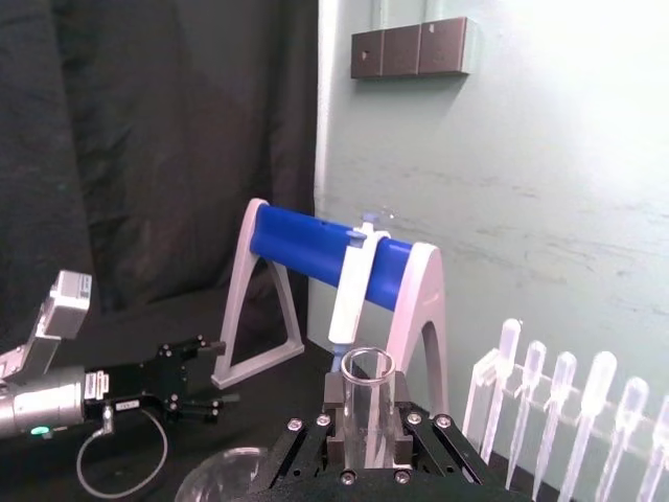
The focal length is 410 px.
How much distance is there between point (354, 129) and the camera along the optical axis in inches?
38.06

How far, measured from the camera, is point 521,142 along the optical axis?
70.6cm

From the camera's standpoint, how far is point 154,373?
1.458 ft

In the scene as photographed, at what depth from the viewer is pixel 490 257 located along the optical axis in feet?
2.594

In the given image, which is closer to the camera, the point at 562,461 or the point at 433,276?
the point at 433,276

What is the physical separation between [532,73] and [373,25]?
35.9cm

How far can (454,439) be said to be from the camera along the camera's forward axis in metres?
0.124

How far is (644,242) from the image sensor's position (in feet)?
1.992

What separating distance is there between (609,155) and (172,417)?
695mm

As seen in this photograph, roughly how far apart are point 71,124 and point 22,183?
12.5cm

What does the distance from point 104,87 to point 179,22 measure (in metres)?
0.181

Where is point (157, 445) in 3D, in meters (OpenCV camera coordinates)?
(-0.219, 0.240, 0.507)

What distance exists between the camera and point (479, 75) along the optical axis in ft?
2.413

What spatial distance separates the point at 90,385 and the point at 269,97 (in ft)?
2.266

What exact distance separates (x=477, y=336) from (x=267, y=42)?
2.474 feet

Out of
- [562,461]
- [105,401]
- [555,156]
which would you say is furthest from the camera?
[562,461]

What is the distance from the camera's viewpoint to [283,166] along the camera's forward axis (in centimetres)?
98.4

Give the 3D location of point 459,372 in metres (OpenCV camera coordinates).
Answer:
(0.276, 0.266, 0.903)

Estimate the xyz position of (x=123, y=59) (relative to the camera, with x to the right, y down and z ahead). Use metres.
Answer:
(-0.365, -0.336, 0.709)

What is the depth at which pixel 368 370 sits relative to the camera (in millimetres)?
143

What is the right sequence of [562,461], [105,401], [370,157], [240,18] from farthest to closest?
[370,157]
[240,18]
[562,461]
[105,401]

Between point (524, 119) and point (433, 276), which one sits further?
point (524, 119)
